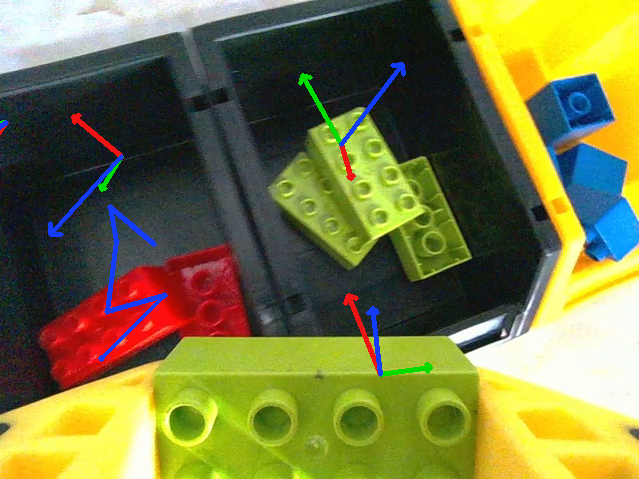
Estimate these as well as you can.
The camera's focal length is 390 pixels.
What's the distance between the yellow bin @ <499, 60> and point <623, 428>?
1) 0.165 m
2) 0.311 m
1)
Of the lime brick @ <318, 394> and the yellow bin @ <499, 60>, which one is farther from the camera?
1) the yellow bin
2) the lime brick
1)
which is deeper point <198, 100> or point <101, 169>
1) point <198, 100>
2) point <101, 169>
2)
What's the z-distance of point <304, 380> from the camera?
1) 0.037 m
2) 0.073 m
2)
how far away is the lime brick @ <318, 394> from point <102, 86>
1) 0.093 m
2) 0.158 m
2)
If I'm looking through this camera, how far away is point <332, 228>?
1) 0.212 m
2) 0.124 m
1)
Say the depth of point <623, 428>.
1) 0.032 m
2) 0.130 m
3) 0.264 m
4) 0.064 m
4)
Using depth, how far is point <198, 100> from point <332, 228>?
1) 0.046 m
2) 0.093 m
2)
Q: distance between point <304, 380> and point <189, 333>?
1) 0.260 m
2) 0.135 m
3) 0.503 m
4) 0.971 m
2)
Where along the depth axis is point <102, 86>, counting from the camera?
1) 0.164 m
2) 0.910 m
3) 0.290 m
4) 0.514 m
1)
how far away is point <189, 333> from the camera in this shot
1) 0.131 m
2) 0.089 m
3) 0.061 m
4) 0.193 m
4)
